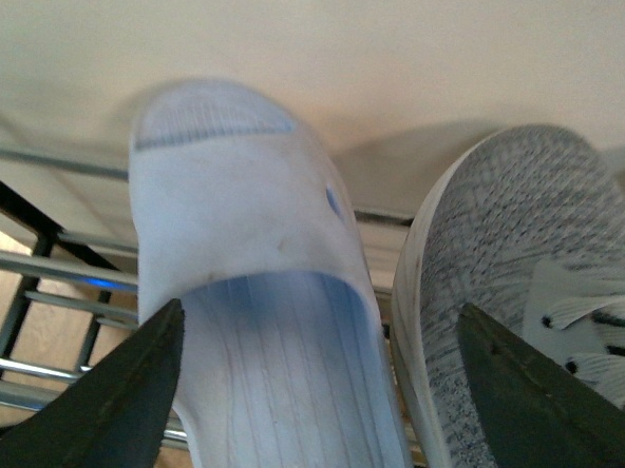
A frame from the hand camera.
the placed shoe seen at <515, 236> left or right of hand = right
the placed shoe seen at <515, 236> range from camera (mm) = 166
